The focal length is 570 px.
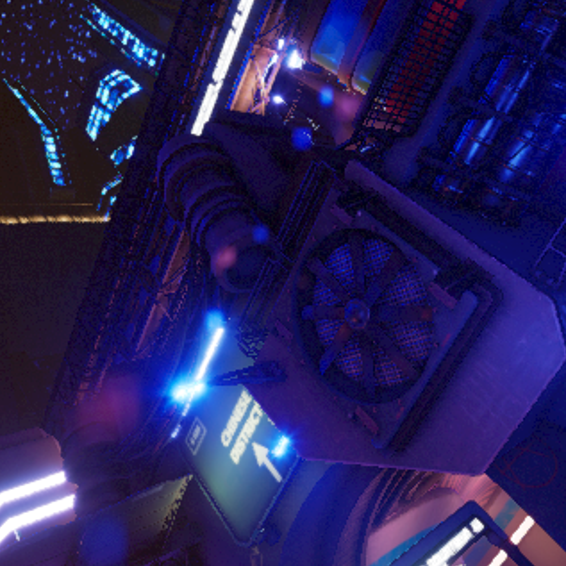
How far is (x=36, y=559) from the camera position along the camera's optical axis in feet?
67.6

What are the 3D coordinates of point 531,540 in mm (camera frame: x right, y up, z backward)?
(24264, -24424, -60922)

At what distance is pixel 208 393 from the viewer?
25.3 metres

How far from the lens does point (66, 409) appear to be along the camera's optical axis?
67433 mm

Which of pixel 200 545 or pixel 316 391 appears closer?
pixel 316 391

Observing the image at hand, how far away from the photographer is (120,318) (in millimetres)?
58092

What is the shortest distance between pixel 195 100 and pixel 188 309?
2872 cm

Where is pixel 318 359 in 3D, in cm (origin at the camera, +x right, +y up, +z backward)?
(84, -171, -1407)

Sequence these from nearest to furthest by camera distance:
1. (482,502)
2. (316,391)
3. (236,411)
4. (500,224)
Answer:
1. (500,224)
2. (316,391)
3. (236,411)
4. (482,502)

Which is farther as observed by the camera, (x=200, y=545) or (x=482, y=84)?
(x=200, y=545)

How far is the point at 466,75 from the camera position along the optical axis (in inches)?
483

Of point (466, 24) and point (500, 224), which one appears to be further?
point (500, 224)

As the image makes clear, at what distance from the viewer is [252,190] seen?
22.1 metres

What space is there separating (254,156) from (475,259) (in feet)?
50.3

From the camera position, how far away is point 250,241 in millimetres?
19567

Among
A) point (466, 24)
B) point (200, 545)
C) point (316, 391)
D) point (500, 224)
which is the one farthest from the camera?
point (200, 545)

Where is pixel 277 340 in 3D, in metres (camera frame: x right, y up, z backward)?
(-0.15, -1.41, -15.85)

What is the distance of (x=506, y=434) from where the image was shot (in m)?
11.7

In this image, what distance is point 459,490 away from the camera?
143ft

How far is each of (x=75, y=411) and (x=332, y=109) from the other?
34.1m

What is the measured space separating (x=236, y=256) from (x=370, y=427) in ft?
29.6

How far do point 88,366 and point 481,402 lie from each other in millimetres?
55017

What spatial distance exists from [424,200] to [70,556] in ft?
58.6
